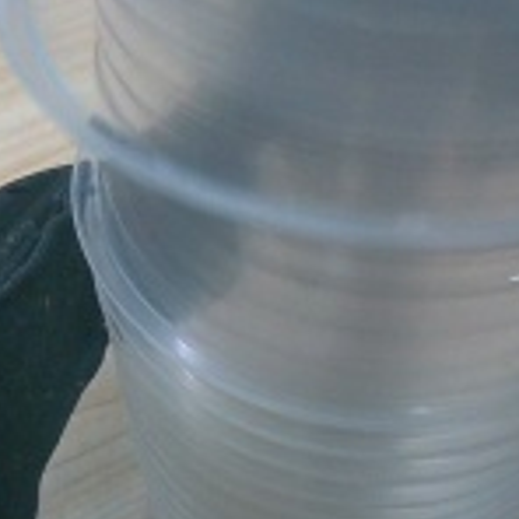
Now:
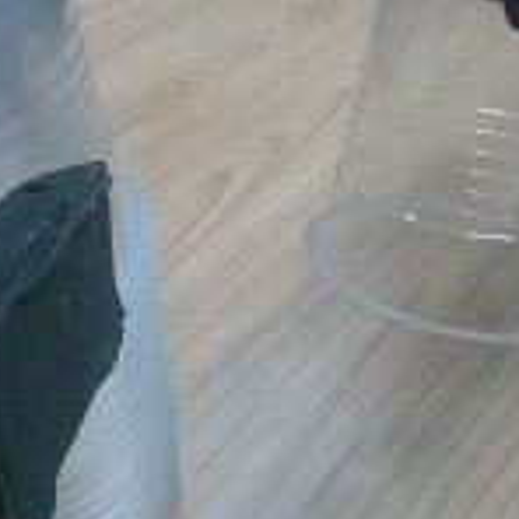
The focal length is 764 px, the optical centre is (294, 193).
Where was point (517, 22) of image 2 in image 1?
out of view
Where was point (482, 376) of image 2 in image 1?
out of view
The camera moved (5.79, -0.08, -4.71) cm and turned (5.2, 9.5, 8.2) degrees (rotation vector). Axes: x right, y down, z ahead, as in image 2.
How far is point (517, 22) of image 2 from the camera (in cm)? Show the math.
Same point in image 1: out of view, so can't triangulate
Depth ≈ 13.4 cm
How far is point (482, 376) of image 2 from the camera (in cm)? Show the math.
Same point in image 1: out of view, so can't triangulate
Depth ≈ 23.4 cm
